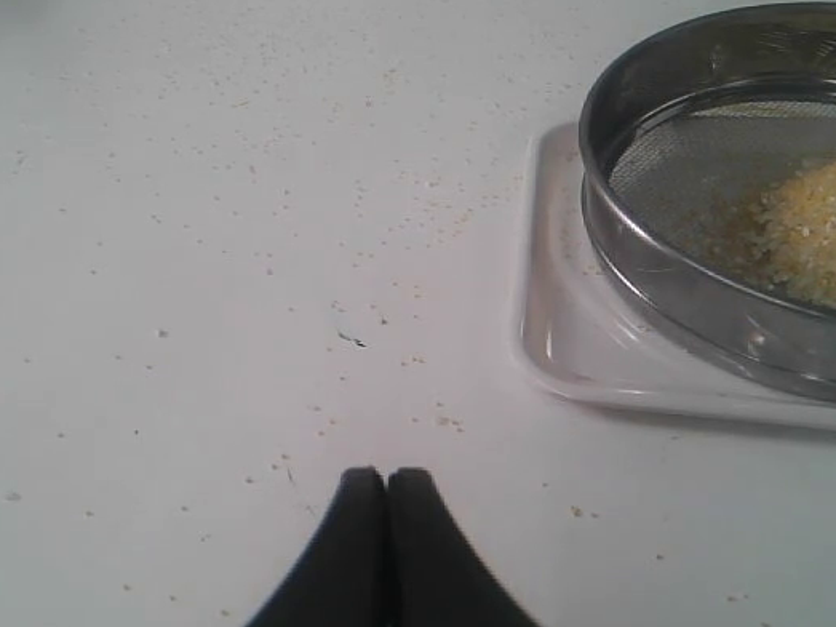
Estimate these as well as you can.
Looking through the wrist camera, on which side of the gripper would you not find the sieve at x=736, y=96: right or left?

left

If the gripper's lateral error is its position minus the sieve at x=736, y=96's, with leftward positive in the camera view, is that error negative or positive?

positive

